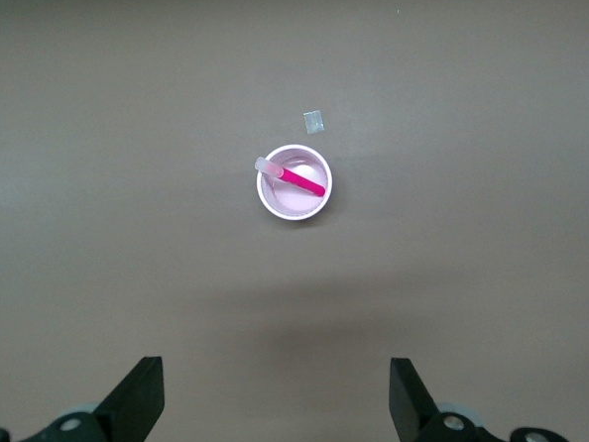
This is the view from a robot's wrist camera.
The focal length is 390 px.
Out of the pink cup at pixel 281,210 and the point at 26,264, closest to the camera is the pink cup at pixel 281,210.
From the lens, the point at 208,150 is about 54.9cm away.
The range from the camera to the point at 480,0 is 50.9cm.
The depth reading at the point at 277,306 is 55.9cm.
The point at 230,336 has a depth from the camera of 56.7cm.
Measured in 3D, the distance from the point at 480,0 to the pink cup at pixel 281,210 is 39.1cm.
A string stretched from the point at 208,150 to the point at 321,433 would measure 44.9cm.
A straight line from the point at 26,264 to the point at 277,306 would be 38.3cm long.
